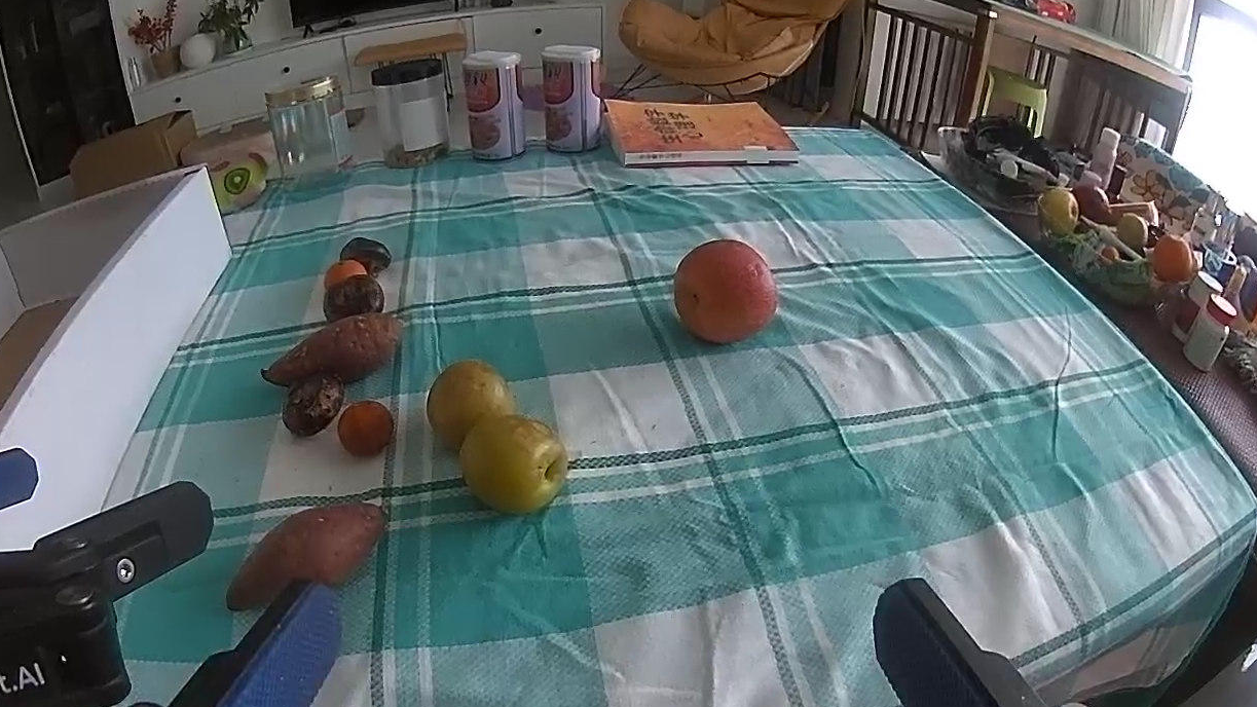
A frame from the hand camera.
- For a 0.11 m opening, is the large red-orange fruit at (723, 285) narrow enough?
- yes
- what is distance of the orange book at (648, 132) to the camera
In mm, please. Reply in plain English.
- The depth of the orange book at (648, 132) is 675 mm.
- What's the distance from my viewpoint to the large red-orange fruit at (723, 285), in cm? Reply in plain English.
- Along the camera's viewing axis, the large red-orange fruit at (723, 285) is 39.0 cm out.
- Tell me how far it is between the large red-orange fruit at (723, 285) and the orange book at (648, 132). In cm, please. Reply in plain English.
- The large red-orange fruit at (723, 285) and the orange book at (648, 132) are 36.9 cm apart.
